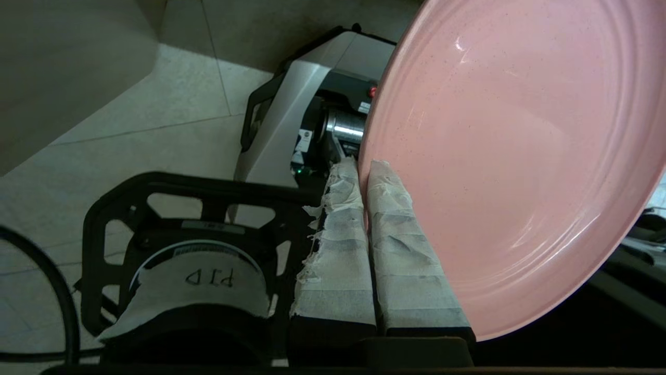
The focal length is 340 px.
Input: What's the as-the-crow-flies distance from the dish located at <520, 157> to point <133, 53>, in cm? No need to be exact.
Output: 78
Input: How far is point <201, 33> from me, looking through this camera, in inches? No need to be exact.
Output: 36
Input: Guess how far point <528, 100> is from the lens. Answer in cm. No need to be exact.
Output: 18
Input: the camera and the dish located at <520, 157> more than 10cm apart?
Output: Yep.
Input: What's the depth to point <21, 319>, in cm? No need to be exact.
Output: 124
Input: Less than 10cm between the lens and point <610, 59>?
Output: Nope.
